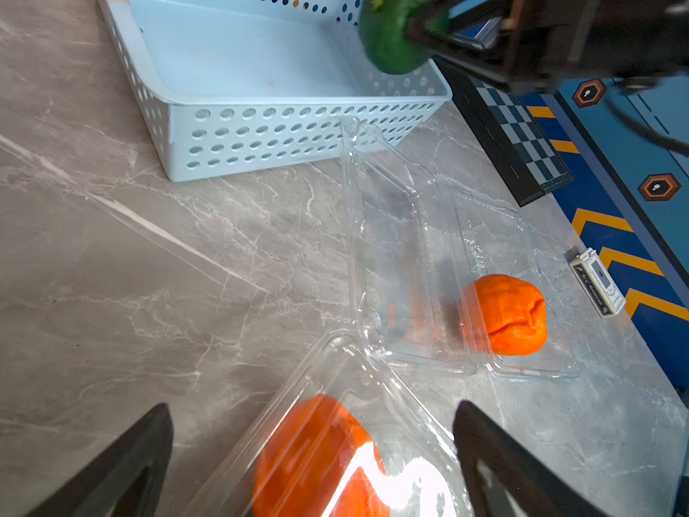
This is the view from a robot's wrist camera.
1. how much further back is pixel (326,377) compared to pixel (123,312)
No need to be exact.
Estimated 5 cm.
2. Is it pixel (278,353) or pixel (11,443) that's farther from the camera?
Pixel (278,353).
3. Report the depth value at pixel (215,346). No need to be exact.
It's about 18 cm away.
